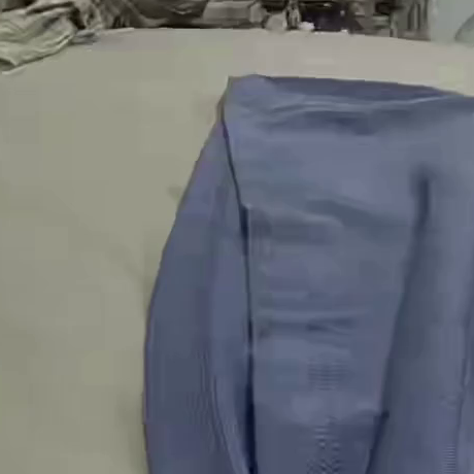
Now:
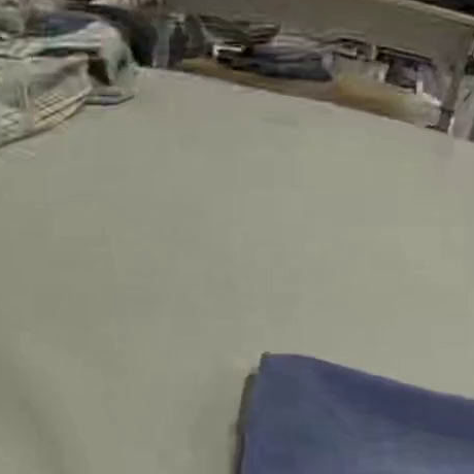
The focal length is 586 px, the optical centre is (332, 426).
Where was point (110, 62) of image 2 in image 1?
[83, 12]
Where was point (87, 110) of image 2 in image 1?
[71, 48]
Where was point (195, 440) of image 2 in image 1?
[196, 112]
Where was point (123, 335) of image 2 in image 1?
[142, 96]
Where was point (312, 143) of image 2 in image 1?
[248, 41]
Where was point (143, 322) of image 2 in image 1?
[153, 92]
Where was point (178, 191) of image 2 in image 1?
[157, 61]
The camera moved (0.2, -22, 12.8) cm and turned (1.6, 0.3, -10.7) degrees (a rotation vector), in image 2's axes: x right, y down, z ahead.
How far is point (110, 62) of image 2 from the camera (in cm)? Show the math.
In image 1: (83, 12)
Lens distortion: too large to triangulate
Depth by eye: about 52.5 cm
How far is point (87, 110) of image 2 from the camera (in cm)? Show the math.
In image 1: (71, 48)
Lens distortion: too large to triangulate
Depth by eye: about 51.8 cm
